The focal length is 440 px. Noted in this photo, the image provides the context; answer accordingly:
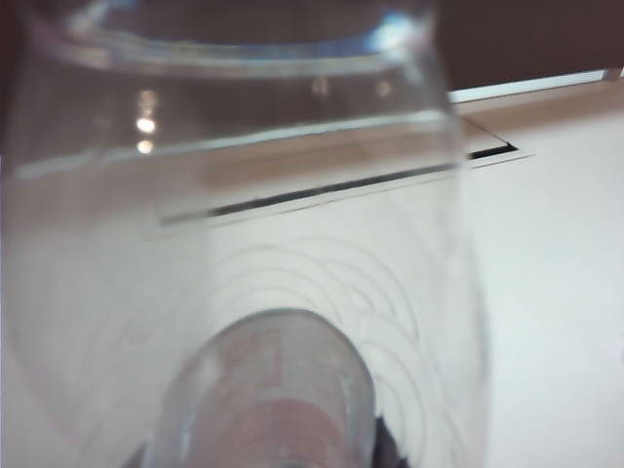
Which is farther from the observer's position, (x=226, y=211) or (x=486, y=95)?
(x=486, y=95)

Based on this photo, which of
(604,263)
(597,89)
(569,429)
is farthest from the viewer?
(597,89)

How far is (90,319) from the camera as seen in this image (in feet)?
0.923

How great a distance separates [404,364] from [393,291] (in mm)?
63

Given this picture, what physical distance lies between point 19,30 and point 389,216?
13.23 inches

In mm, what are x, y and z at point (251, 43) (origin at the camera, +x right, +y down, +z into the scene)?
(-69, -191, 442)

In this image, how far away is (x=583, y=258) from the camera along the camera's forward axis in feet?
1.090

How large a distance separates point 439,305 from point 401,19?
34.5 centimetres

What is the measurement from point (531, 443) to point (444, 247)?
0.162 meters

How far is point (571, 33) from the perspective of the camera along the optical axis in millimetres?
581

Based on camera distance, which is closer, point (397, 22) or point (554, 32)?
point (397, 22)

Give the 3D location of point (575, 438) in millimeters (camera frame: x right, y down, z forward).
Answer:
(125, 100, 218)

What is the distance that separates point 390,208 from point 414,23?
240 millimetres

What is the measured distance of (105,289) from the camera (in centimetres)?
30.0

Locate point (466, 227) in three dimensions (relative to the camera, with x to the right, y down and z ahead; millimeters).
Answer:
(121, -6, 366)

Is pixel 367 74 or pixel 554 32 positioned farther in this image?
pixel 554 32

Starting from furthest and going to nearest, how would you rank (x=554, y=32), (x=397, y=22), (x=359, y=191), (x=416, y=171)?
(x=554, y=32), (x=397, y=22), (x=416, y=171), (x=359, y=191)

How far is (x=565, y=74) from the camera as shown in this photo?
62.3 centimetres

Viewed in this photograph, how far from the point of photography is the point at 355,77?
0.501 m

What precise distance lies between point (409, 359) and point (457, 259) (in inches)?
4.27

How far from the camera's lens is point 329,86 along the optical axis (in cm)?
49.1

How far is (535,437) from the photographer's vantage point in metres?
0.218

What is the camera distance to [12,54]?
0.362 m
